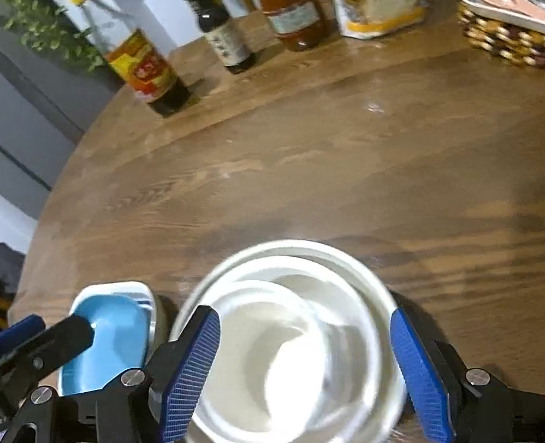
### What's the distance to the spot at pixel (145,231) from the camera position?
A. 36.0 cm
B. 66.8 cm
A

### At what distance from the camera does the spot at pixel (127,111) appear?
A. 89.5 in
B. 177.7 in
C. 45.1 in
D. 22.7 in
D

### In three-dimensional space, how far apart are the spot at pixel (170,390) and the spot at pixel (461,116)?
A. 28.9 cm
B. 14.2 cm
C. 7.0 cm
A

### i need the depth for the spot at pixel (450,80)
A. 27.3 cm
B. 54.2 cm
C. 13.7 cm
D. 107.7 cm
A

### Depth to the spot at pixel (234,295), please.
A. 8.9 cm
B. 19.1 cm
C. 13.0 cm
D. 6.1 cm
B

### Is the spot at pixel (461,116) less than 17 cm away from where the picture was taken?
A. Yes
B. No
B

